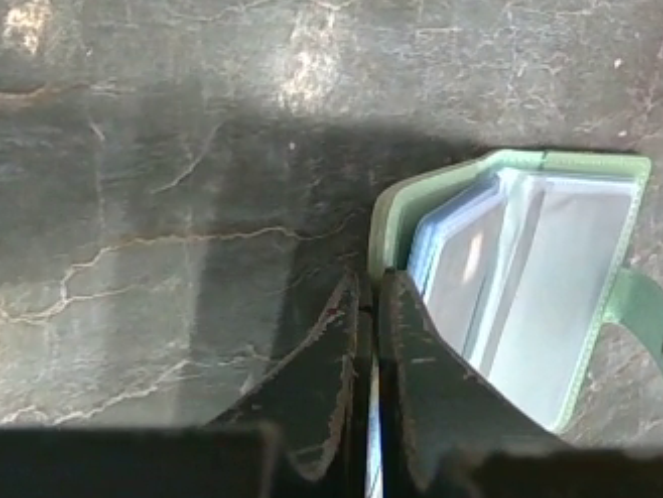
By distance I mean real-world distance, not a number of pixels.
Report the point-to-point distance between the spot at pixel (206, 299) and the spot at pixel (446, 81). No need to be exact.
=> approx 8 cm
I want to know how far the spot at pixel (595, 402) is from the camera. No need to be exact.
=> It's about 31 cm away.
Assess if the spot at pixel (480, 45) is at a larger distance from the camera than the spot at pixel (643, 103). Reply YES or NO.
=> NO
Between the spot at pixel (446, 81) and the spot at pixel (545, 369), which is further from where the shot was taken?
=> My answer is the spot at pixel (545, 369).
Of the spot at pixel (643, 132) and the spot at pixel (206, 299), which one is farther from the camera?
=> Probably the spot at pixel (643, 132).
